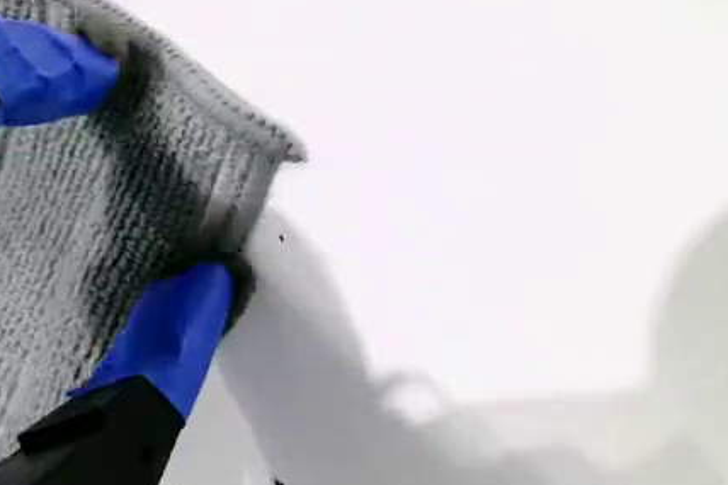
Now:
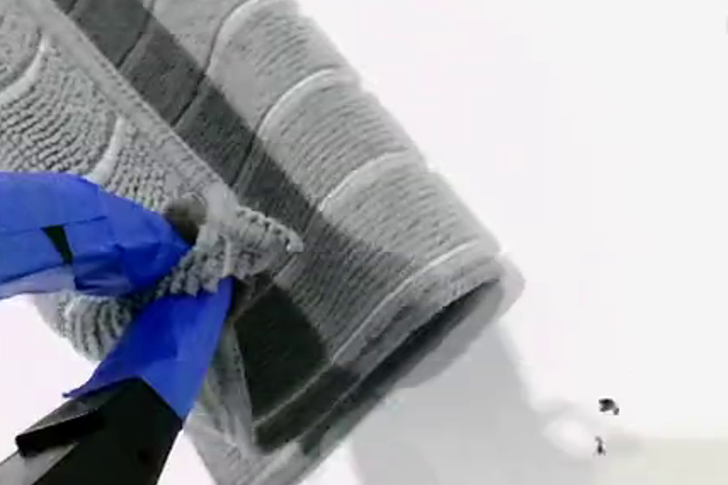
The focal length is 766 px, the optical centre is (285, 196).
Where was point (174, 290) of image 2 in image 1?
moved
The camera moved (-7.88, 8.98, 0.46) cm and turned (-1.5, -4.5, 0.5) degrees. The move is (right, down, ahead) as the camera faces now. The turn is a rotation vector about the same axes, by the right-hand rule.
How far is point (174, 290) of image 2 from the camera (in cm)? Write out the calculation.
Same point in image 1: it moved, so can't triangulate
Depth by eye ≈ 13.5 cm
